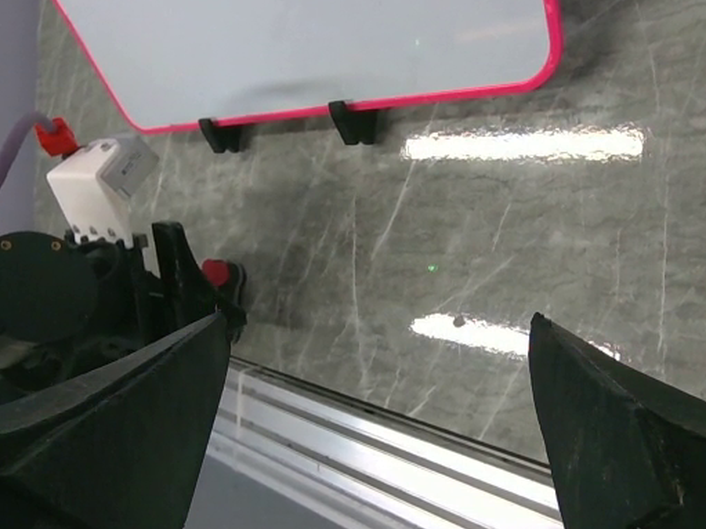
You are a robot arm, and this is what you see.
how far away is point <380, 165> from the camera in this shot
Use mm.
roughly 380 millimetres
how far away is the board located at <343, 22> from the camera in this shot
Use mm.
roughly 318 millimetres
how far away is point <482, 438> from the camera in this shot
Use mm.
roughly 334 millimetres
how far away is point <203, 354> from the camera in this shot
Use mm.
roughly 133 millimetres
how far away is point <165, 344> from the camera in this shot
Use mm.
roughly 120 millimetres
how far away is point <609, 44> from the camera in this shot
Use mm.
roughly 276 millimetres
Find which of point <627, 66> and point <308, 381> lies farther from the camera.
point <308, 381>
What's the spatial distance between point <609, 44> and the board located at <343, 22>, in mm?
roughly 150 millimetres
